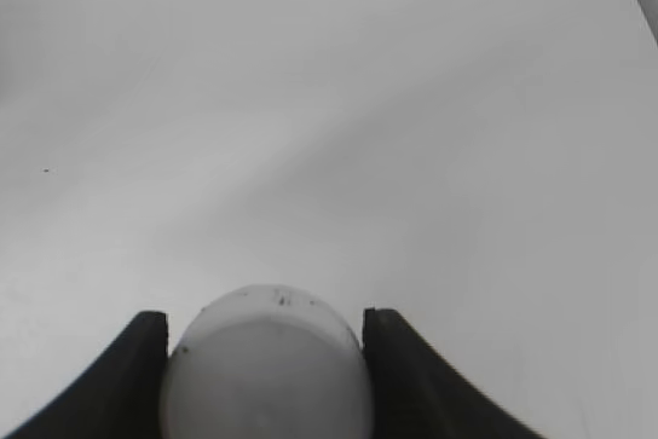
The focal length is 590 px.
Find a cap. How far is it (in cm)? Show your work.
Position in the image: (267, 414)
Edge pixels: (160, 401), (371, 401)
Size in the image = 371 - 160 = 211 px
Physical size ≈ 3.8 cm
Depth = focal length · physical size / size in the image = 590 · 3.8 / 211 = 10.6 cm
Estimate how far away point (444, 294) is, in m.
0.33
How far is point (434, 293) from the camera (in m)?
0.33
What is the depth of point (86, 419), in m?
0.08
